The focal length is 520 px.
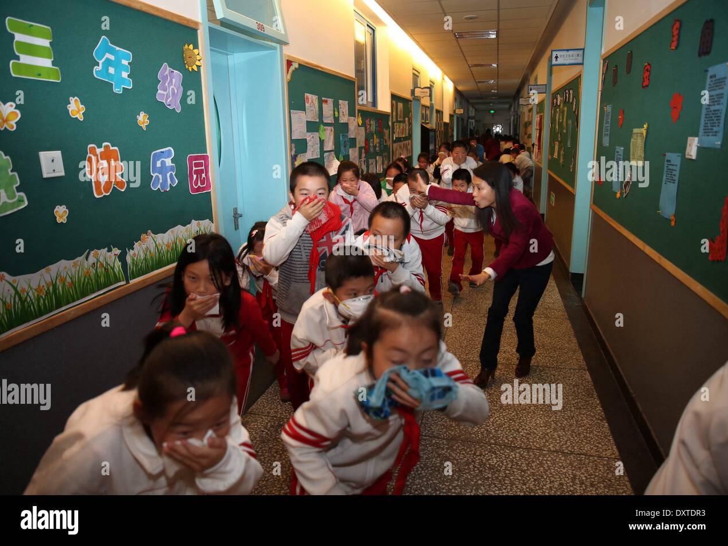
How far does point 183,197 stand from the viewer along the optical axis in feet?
9.96

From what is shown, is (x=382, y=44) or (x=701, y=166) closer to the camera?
(x=701, y=166)

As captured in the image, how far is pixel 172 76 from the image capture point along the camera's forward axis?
291 centimetres

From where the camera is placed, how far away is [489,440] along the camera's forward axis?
2.84m

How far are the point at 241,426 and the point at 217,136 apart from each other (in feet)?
10.8

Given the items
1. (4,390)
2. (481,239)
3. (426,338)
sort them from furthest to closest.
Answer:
1. (481,239)
2. (4,390)
3. (426,338)

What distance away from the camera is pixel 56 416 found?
2191 millimetres

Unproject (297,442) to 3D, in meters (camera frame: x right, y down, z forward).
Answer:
(-0.19, 0.49, 1.50)

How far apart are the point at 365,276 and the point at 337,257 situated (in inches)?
6.1

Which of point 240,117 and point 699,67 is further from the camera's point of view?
point 240,117

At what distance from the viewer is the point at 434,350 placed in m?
1.43

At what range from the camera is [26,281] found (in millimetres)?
2009

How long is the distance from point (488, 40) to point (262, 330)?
9.39 meters

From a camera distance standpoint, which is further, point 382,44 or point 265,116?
point 382,44

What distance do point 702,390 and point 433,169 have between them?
7570mm

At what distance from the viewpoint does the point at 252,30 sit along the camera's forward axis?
3782 millimetres

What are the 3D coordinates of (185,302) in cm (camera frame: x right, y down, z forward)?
(-71, 12, 207)

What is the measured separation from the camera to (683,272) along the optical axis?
2403mm

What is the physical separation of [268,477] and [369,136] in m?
5.55

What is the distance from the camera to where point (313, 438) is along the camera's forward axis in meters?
1.49

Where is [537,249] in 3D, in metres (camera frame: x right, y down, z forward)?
(1.10, -0.15, 3.28)

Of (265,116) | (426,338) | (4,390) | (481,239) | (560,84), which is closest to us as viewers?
(426,338)

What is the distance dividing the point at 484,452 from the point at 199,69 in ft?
9.10
